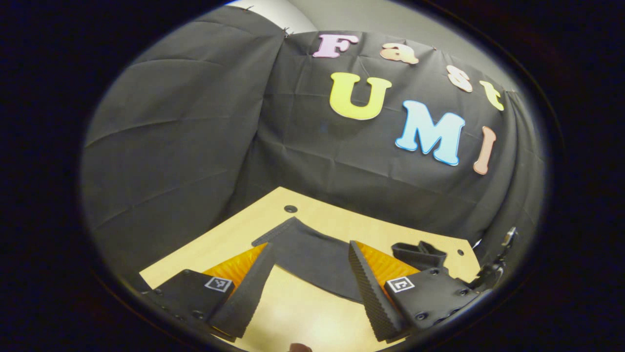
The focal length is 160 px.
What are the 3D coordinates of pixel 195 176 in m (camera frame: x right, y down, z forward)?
(-0.774, -0.011, 0.812)

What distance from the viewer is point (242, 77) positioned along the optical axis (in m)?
0.812

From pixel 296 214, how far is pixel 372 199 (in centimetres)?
47.4

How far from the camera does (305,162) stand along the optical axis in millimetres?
1010

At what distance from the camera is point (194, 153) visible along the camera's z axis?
0.754 meters

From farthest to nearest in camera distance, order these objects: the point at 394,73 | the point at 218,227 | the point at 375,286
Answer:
the point at 394,73
the point at 218,227
the point at 375,286

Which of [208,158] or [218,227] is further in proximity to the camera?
[208,158]

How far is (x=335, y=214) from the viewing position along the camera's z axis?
700 millimetres

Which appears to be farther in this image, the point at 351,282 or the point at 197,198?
the point at 197,198

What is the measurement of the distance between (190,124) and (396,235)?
129.5 centimetres

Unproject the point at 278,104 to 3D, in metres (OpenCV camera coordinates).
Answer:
(-0.256, -0.611, 1.011)

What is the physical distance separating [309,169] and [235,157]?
2.057 feet

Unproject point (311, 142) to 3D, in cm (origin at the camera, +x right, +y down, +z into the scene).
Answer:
(-0.6, -25.6, 95.6)

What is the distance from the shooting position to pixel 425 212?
28.23 inches

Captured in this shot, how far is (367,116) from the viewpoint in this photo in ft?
2.493

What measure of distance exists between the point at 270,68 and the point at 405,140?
1.219 m

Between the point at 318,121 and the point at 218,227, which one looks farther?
the point at 318,121

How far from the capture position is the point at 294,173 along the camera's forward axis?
1072mm

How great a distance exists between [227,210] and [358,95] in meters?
1.422

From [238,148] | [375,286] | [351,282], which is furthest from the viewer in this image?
[238,148]

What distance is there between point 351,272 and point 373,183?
0.585 meters

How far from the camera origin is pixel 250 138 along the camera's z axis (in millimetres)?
1202

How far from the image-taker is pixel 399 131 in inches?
27.76
